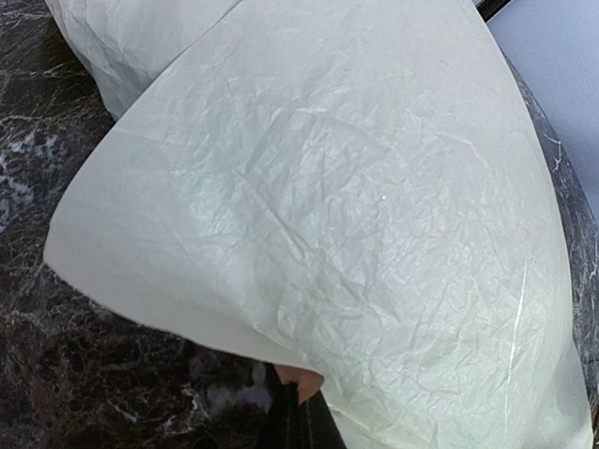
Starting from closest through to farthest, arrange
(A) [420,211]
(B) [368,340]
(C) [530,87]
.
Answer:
(B) [368,340] < (A) [420,211] < (C) [530,87]

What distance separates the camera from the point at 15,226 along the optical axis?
0.267 ft

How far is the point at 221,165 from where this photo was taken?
0.119 meters

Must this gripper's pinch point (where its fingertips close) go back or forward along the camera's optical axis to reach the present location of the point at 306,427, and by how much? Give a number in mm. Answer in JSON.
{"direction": "back", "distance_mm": 23}

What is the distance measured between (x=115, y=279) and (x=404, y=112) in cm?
16.4

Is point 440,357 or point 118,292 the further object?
point 440,357

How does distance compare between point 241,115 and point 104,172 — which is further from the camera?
point 241,115

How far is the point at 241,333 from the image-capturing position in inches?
4.20

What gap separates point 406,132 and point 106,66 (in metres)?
0.154

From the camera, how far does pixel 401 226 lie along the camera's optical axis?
0.466ft

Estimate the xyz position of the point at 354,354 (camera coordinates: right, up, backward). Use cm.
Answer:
(2.4, -4.9, -11.4)

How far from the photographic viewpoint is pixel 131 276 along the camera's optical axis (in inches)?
3.87

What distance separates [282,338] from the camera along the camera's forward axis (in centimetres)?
11.0

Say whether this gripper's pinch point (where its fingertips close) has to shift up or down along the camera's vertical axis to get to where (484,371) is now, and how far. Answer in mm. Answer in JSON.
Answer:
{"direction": "down", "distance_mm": 24}

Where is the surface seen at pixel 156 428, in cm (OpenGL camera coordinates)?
(-4.2, -6.4, -8.1)

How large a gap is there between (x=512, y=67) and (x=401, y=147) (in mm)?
500

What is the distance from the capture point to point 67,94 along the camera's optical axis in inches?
4.08

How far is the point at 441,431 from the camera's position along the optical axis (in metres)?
0.116

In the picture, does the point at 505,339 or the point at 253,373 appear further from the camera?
the point at 505,339

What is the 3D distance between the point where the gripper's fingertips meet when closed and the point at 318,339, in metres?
0.024

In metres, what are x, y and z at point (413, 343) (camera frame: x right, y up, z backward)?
(0.052, -0.051, -0.125)

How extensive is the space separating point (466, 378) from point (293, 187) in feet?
0.411

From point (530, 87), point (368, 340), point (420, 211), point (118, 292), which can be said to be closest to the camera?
point (118, 292)

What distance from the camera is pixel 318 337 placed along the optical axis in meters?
0.112

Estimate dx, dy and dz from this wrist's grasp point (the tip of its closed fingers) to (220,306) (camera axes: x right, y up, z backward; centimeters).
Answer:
(-2.7, 2.6, -1.5)

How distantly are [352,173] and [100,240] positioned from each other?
105 mm

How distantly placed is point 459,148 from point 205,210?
0.517ft
